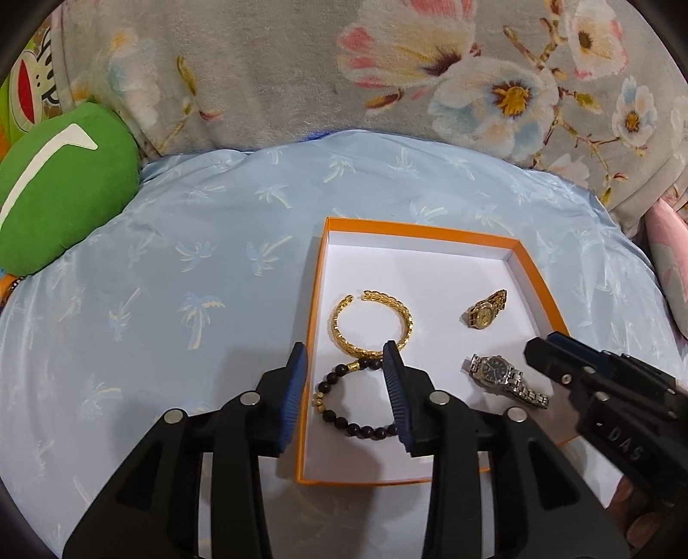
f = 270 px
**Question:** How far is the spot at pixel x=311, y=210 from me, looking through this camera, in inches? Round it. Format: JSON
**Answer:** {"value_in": 11}

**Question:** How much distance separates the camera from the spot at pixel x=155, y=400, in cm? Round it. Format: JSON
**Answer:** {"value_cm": 13}

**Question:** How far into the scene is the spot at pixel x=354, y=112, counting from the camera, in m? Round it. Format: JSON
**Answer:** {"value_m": 0.33}

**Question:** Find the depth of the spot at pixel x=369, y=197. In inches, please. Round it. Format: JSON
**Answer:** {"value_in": 12}

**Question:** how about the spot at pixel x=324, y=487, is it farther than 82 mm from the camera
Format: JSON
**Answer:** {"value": true}

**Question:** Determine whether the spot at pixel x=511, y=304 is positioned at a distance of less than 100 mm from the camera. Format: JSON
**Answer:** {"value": false}

